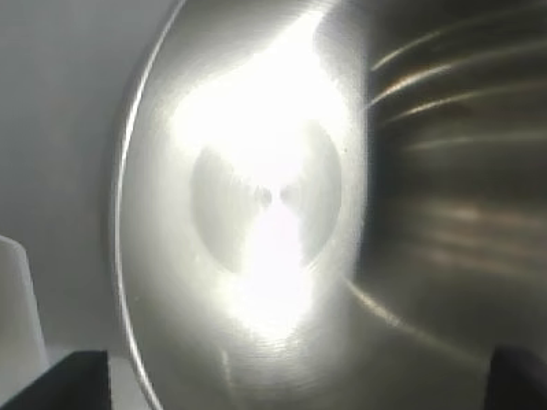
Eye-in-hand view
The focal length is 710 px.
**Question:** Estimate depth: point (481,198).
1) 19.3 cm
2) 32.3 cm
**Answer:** 2

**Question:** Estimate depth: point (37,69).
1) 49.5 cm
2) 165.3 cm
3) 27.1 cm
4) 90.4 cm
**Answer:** 3

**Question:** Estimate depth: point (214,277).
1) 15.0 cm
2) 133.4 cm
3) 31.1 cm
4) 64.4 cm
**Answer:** 3

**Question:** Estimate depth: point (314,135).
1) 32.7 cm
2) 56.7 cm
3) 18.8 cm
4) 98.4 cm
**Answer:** 1

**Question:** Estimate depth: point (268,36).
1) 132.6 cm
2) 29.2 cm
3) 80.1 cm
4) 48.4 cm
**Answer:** 2

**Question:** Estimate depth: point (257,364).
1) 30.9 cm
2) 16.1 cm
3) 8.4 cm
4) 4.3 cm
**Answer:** 1

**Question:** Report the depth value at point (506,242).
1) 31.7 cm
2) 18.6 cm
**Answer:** 1

